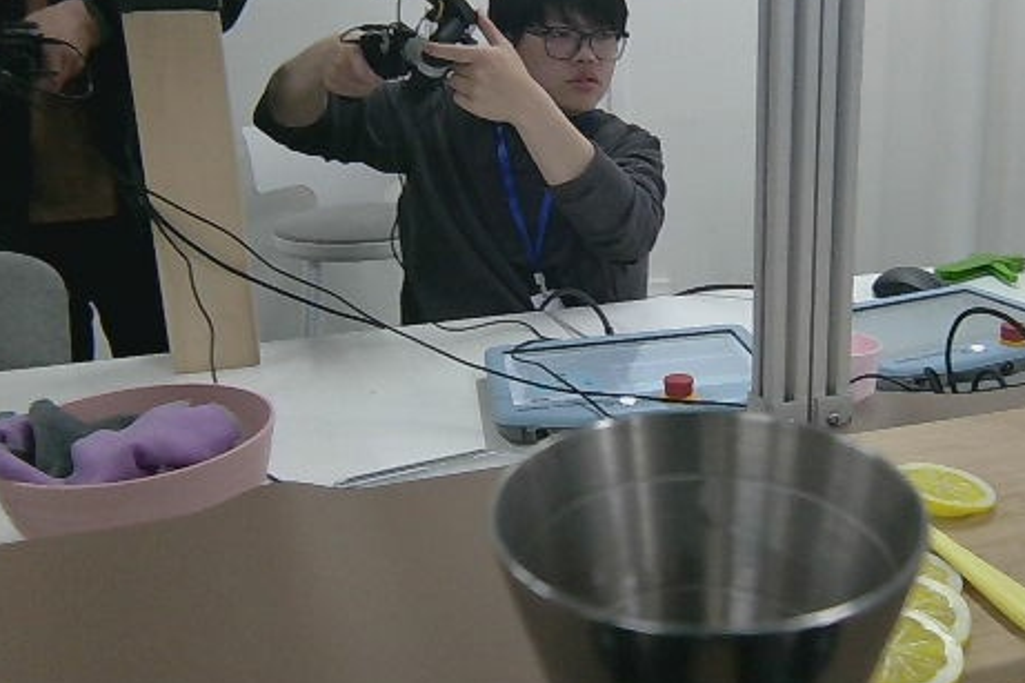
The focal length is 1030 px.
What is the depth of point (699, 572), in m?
0.139
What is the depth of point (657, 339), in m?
1.150
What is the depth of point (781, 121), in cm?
65.0
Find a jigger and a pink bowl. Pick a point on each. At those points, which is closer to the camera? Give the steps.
Jigger: at (712, 566), depth ~ 13.9 cm
Pink bowl: at (41, 508), depth ~ 65.9 cm
Comparison: 13.9 < 65.9
Answer: jigger
